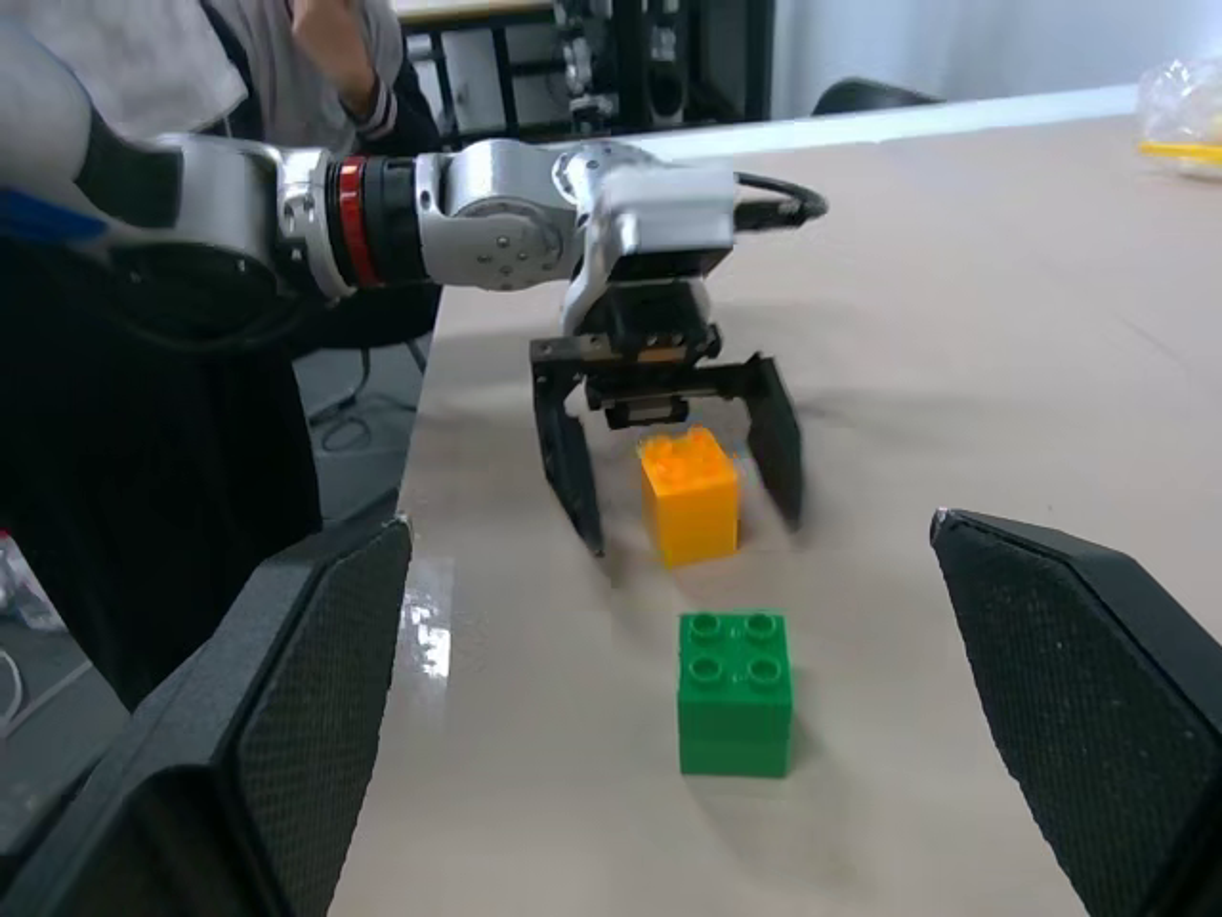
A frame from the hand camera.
In screen terms, is the green cube seen at column 736, row 686 up or down from the yellow cube seen at column 690, row 478? down
Is the green cube seen at column 736, row 686 narrow enough for gripper fingers that max out at 0.01 m? Answer yes or no. no
